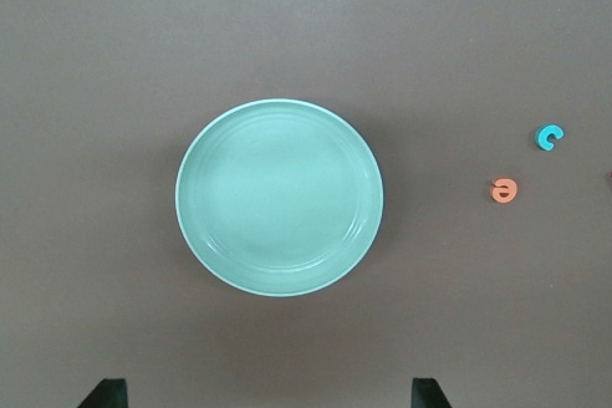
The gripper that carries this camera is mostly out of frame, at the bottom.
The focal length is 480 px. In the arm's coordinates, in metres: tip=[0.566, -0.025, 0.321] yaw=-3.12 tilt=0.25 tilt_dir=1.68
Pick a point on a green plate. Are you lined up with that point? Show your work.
Green plate: at (280, 197)
Spot straight below the gripper: (282, 160)
Offset right in the picture ~ -0.003 m
Offset up in the picture ~ -0.037 m
Picture right, in the arm's axes = (cos(yaw), sin(yaw)) = (cos(-3.12), sin(-3.12)) = (-1.000, -0.022)
Picture up, in the arm's axes = (-sin(yaw), cos(yaw)) = (0.022, -1.000)
Move = offset right * picture right + offset up * picture up = -0.003 * (-1.000, -0.022) + (-0.037) * (0.022, -1.000) = (0.002, 0.037) m
Goal = tip + move = (0.566, -0.025) + (0.002, 0.037) = (0.568, 0.012) m
Length of the move = sqrt(0.002**2 + 0.037**2) = 0.037 m
Lined up (within 0.02 m)? 0.037 >= 0.02, so no
